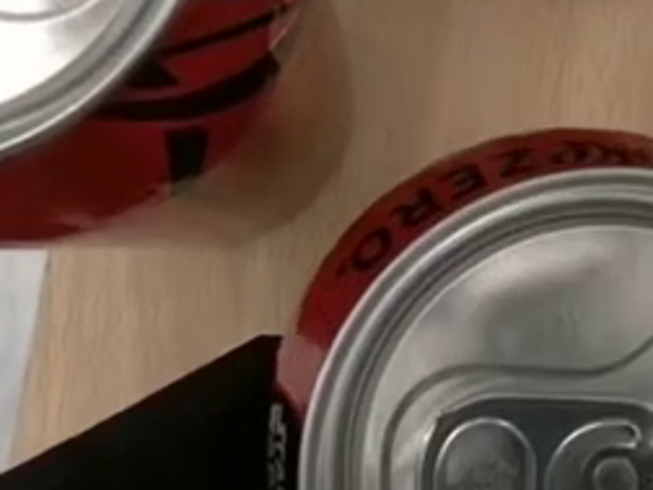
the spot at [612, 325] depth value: 7.2 cm
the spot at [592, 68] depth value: 19.0 cm
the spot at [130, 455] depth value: 7.5 cm
